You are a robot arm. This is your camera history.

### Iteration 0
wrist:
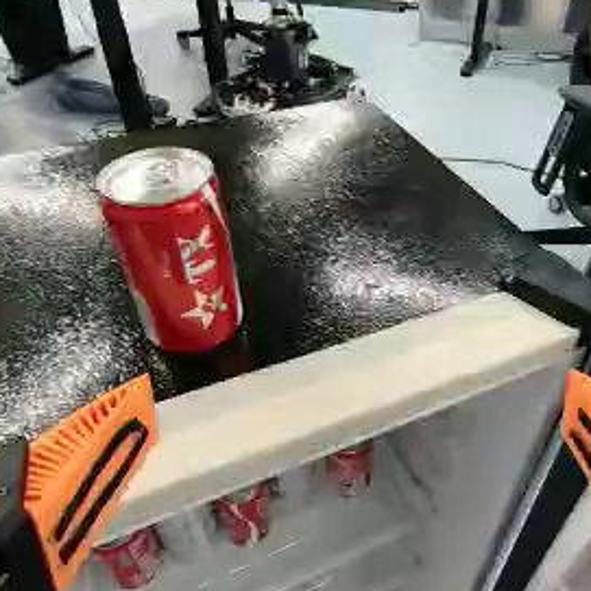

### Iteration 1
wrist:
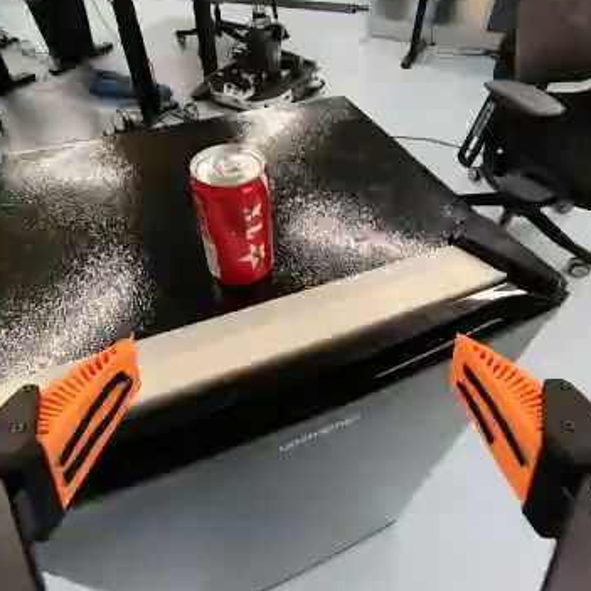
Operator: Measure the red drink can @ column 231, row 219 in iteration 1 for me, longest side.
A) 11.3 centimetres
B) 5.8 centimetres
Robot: A
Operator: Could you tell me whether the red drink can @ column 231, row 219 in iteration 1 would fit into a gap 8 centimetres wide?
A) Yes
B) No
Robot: A
